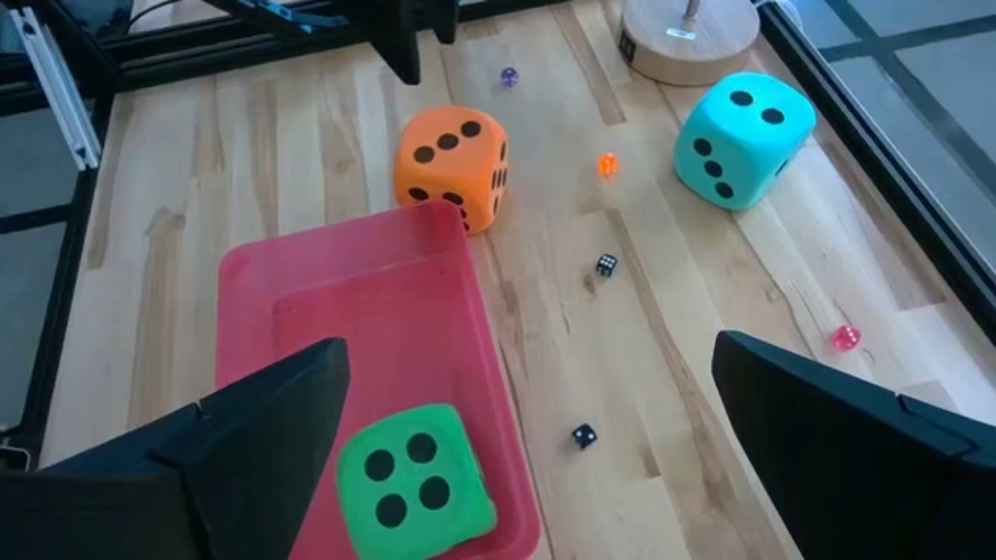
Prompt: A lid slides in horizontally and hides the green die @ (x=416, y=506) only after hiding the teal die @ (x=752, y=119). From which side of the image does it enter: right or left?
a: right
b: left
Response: a

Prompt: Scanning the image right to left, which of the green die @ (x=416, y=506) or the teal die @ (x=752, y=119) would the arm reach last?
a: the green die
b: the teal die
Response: a

